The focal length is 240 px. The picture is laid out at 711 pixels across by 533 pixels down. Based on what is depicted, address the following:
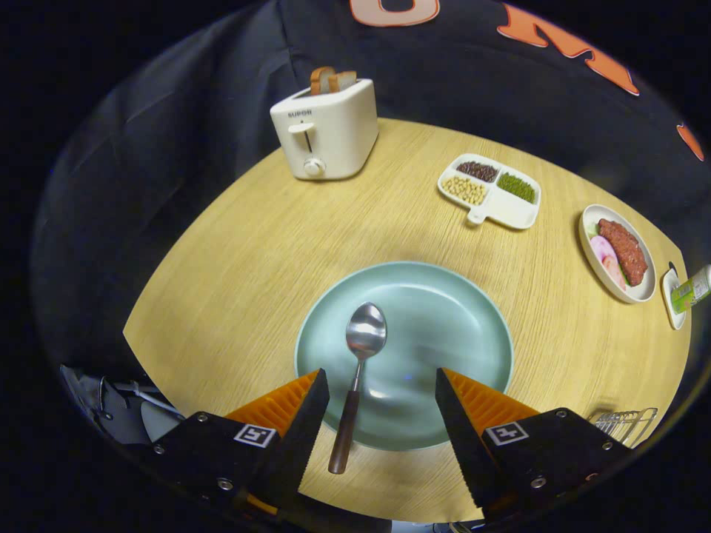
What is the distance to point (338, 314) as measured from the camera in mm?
255

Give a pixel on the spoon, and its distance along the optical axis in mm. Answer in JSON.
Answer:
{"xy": [361, 354], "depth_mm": 222}

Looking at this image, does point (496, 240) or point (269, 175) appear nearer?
point (496, 240)

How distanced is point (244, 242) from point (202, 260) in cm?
9.0

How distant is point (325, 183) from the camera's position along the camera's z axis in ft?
1.356

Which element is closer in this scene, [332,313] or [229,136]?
[332,313]

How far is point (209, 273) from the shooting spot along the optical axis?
0.336 meters

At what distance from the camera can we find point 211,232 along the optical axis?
38.9 cm

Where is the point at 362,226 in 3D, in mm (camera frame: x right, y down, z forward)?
(9, -65, 344)

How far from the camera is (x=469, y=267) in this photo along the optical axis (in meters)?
0.280

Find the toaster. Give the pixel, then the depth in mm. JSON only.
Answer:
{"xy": [329, 138], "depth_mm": 315}

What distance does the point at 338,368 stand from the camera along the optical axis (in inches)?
8.90

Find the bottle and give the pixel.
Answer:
(694, 288)

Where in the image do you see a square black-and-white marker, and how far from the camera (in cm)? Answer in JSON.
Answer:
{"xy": [254, 434], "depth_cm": 6.4}

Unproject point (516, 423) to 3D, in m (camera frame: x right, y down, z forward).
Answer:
(0.061, 0.070, 0.059)

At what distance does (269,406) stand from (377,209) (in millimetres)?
328

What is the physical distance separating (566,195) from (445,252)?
0.344 m

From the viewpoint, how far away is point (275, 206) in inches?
15.59

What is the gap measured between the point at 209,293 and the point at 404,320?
0.926 ft

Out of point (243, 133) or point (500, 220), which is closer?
point (500, 220)

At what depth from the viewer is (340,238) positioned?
1.100 ft
